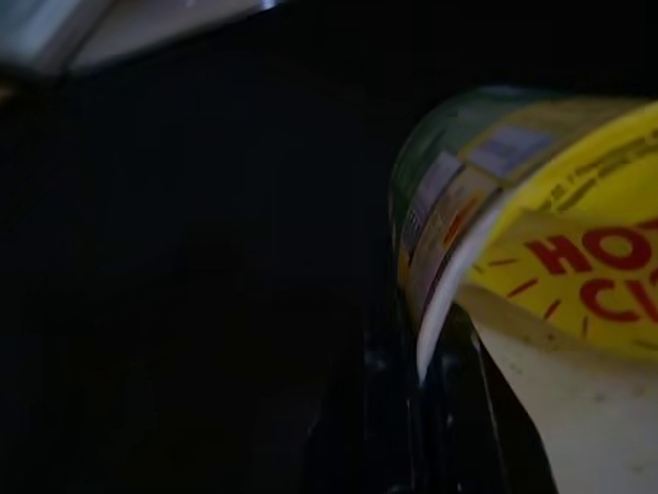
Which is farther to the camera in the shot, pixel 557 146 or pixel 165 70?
pixel 165 70

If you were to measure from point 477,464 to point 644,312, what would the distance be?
7.4 centimetres

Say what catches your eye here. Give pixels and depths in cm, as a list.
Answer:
- noodle cup (628, 309): 12.2 cm

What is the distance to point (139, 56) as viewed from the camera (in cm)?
57.1

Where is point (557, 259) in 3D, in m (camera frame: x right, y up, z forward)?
(0.051, -0.003, 0.126)

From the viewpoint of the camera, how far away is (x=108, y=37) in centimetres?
56.5

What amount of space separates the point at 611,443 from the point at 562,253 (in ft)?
0.139

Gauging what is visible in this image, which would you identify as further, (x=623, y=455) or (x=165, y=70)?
(x=165, y=70)

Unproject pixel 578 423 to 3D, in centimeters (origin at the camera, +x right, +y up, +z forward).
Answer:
(5.6, -4.0, 12.9)

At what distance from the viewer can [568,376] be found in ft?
0.443

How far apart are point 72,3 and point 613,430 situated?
0.575 m

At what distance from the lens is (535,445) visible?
0.068 meters

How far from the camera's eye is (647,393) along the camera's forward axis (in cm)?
12.5

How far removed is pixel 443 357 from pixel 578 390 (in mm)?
72

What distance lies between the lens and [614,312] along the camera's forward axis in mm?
125

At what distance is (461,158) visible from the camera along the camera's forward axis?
0.107 m

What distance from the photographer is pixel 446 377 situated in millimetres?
75

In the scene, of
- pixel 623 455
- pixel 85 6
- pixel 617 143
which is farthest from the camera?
pixel 85 6
